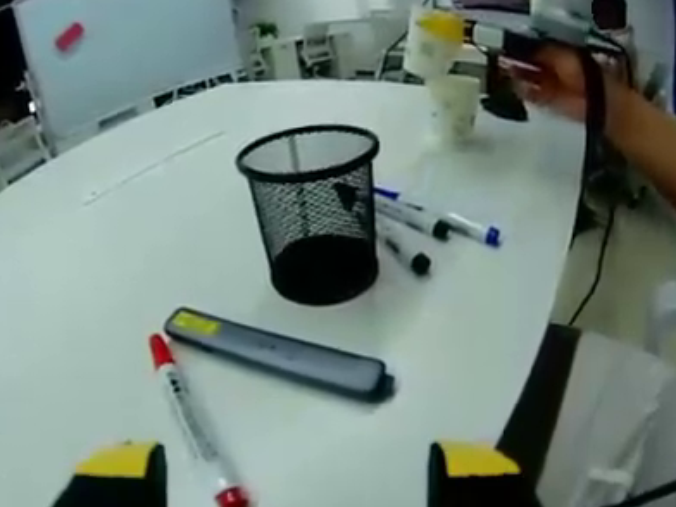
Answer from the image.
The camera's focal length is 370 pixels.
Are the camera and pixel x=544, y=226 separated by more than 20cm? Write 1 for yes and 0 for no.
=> 1
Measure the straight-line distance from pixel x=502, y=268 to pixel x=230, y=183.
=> 32.6cm
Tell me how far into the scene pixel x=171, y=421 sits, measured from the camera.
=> 17.7cm
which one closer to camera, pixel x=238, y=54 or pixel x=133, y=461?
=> pixel x=133, y=461
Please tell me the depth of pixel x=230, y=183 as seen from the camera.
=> 43.1cm
